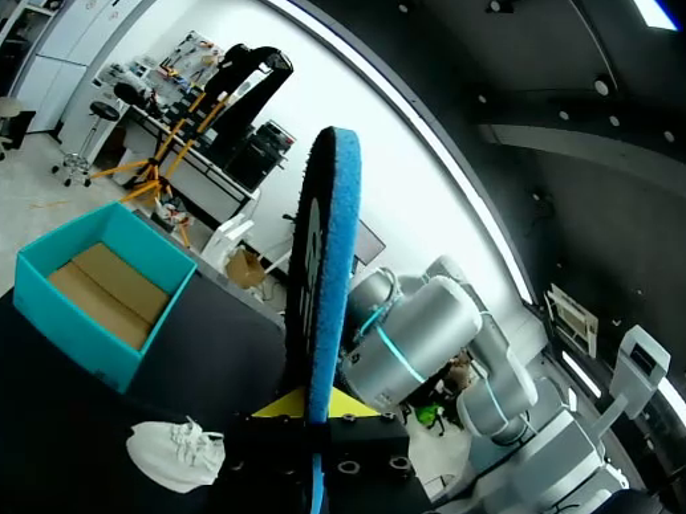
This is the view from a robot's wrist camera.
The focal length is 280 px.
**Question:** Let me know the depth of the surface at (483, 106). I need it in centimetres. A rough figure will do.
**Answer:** The range from the camera to the surface at (483, 106) is 255 centimetres.

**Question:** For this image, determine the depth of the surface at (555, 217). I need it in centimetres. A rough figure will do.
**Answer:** From the viewpoint of this photo, the surface at (555, 217) is 321 centimetres away.

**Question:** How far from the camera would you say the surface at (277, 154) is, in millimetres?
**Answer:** Along the camera's viewing axis, the surface at (277, 154) is 2482 millimetres out.

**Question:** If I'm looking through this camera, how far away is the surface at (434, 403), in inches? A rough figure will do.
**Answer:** The distance between the lens and the surface at (434, 403) is 126 inches.

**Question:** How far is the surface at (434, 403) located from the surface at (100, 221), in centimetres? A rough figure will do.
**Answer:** In the real scene, the surface at (434, 403) and the surface at (100, 221) are separated by 382 centimetres, point to point.

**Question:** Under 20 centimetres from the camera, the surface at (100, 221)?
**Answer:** No

